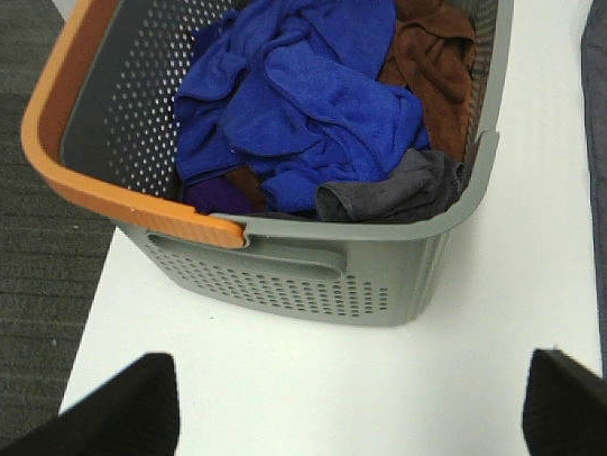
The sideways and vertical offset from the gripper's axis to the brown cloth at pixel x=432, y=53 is 8.0cm to the right and 5.6cm up.
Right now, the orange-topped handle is 30.7cm from the gripper tips.
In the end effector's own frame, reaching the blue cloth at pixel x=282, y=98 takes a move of 5.2cm to the left, 2.3cm up and 36.8cm forward.
